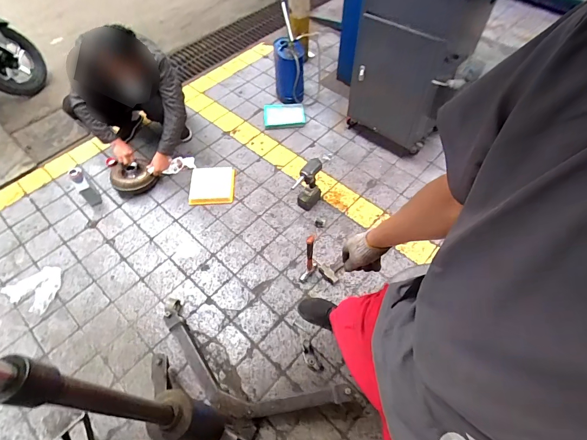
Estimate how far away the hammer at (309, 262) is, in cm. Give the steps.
Edge pixels: (313, 235), (304, 282)
Actual size across the line of sight ≈ 20.5 cm
Size in pixels = √((313 − 304)² + (282 − 235)²) = 48 px
Focal length ≈ 340 px
Depth = focal length × actual size ÷ size in pixels = 340 × 20.5 ÷ 48 = 145.2 cm
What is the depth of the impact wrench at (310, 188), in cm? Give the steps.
Edge pixels: (310, 159), (308, 210)
Actual size across the line of sight ≈ 25.5 cm
Size in pixels = √((310 − 308)² + (210 − 159)²) = 51 px
Depth = focal length × actual size ÷ size in pixels = 340 × 25.5 ÷ 51 = 170.0 cm
